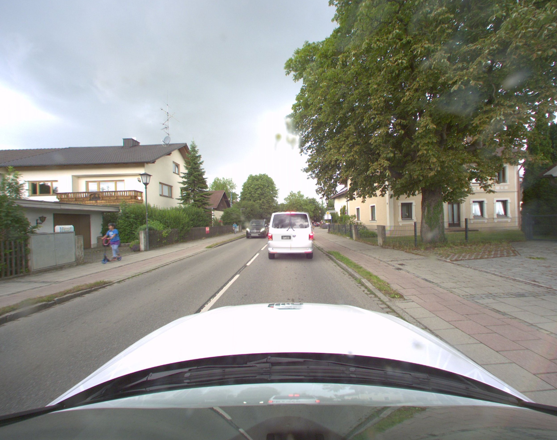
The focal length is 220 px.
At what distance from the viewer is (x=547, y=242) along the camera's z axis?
26.1ft

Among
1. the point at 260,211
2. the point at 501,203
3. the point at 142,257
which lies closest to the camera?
the point at 142,257

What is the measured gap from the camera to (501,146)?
216 inches

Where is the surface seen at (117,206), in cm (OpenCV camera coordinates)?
(-1399, -112, 1915)

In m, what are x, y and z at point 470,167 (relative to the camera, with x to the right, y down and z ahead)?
(7.44, -2.00, 8.26)

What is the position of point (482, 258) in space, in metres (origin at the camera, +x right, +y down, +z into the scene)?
(6.28, 1.17, 6.55)

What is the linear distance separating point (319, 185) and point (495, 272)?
7491 millimetres

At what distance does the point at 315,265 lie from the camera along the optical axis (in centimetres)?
759

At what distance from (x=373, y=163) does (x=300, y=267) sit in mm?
4217

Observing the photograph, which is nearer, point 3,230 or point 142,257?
point 3,230

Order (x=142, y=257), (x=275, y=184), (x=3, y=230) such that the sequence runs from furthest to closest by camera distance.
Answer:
(x=275, y=184), (x=142, y=257), (x=3, y=230)

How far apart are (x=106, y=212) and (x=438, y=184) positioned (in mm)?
19993

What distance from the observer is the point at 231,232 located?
96.7ft

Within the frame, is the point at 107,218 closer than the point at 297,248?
No

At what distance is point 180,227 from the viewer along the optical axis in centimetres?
1570

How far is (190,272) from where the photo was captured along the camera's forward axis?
6.94 metres

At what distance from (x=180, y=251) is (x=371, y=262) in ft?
32.6

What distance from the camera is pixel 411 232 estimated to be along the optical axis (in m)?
17.3

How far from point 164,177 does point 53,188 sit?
8.91 m

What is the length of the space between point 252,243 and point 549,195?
54.6 feet

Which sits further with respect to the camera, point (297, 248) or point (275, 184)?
point (275, 184)

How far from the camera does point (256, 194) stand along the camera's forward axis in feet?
179

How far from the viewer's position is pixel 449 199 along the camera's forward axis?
382 inches
